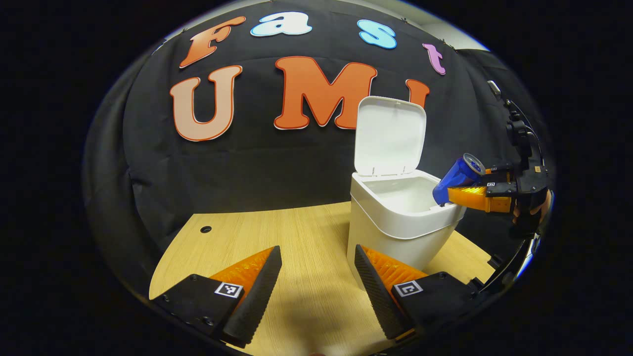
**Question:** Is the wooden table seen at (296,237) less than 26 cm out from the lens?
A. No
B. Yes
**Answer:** A

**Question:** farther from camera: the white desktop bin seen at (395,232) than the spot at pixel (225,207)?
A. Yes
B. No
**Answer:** B

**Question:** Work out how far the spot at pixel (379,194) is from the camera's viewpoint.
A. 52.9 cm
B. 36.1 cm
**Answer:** B

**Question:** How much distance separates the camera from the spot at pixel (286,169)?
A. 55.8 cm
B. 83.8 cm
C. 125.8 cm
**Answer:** A

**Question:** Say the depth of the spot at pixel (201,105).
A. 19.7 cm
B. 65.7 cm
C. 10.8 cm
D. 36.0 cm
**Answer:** D

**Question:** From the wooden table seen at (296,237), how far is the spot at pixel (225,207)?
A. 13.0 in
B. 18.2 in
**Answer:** A

